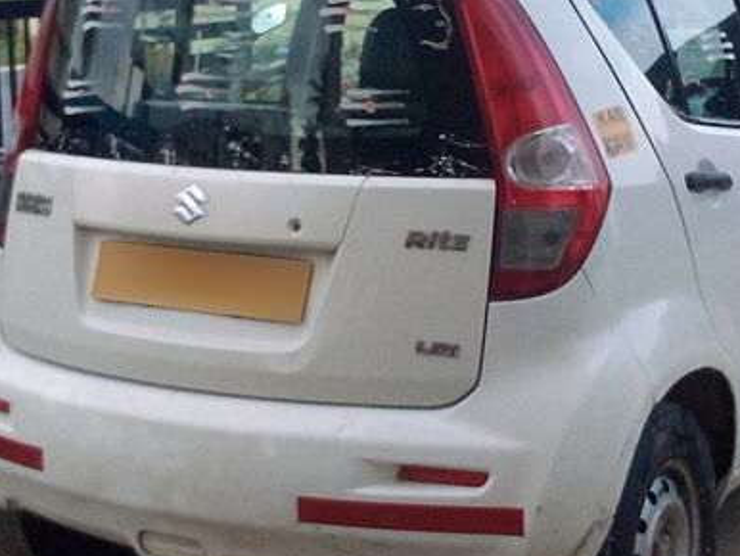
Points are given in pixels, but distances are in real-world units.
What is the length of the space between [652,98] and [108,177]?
4.06ft

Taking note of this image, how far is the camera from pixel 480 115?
3.30 meters

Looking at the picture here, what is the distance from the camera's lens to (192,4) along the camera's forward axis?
363cm

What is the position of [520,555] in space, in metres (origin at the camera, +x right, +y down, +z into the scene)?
(0.30, 0.55, 3.24)

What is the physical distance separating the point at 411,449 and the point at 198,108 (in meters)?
0.90

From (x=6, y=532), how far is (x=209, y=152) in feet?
4.38

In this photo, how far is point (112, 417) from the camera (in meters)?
3.46

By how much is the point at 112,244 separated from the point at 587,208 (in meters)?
1.04

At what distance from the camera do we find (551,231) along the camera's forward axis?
3.27 m

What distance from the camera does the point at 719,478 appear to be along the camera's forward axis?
13.3 feet

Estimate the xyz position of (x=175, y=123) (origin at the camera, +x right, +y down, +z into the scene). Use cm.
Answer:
(-42, -34, 357)

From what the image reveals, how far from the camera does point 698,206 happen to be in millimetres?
3767

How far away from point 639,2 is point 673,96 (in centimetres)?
24

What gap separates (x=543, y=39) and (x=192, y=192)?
0.80m

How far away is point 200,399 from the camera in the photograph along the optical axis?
3.41m

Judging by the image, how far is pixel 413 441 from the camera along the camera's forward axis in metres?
3.23

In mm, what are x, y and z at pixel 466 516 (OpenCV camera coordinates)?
(191, 470, 3219)

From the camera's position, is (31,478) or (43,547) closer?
(31,478)

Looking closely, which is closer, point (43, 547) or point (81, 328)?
point (81, 328)

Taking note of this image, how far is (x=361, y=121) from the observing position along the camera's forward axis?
339 centimetres

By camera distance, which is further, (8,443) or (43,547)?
(43,547)
